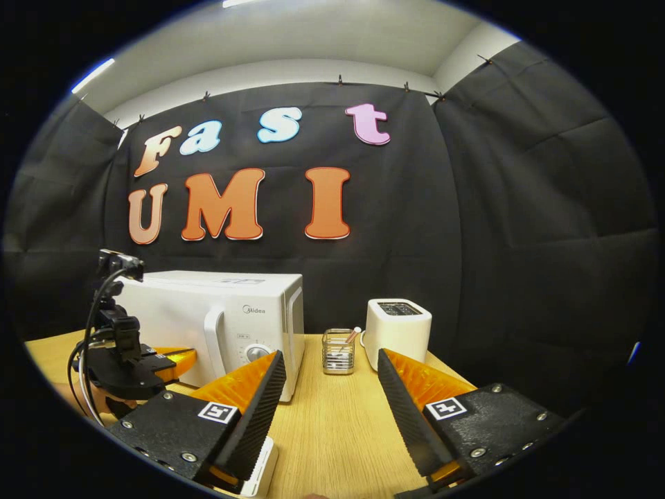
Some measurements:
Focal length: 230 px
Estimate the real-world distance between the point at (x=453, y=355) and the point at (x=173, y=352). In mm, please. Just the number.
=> 887
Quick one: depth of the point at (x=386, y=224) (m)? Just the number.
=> 0.778
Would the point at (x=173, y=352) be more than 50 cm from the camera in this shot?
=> No.
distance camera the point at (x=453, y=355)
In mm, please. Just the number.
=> 669
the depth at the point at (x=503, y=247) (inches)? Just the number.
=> 23.3
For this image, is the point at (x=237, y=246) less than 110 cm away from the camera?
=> Yes.
